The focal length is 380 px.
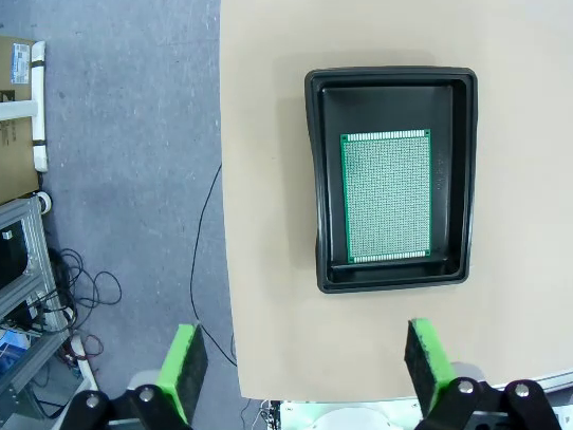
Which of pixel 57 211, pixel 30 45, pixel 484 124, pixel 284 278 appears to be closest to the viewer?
pixel 484 124

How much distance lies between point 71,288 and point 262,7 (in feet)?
5.000

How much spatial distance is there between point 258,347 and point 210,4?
3.569ft

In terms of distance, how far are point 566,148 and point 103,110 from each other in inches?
51.88

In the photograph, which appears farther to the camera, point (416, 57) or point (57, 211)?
point (57, 211)

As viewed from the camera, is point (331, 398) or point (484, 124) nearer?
point (484, 124)

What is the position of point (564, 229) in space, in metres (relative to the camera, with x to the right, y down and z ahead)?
(0.294, 0.016, 0.329)

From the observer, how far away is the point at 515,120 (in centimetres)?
30.3

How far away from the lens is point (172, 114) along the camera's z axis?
46.87 inches

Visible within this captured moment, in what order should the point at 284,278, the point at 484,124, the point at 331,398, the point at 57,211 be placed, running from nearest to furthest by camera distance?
the point at 484,124, the point at 284,278, the point at 331,398, the point at 57,211

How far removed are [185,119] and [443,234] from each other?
103.7cm

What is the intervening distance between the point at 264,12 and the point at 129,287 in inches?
52.67

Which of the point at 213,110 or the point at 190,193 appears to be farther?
the point at 190,193

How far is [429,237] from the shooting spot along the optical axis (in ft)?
1.107

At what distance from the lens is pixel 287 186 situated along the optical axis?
334 mm

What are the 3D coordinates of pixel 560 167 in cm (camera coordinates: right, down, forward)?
(27.5, -4.8, 31.1)

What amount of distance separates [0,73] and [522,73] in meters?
1.412

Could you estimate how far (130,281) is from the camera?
4.548ft

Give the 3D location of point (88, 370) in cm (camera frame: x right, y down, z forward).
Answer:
(-94.2, 72.9, 152.6)

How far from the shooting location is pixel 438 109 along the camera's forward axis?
30.1 cm

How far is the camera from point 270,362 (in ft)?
1.284

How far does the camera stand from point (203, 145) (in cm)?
121.7

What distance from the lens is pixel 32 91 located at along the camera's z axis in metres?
1.140
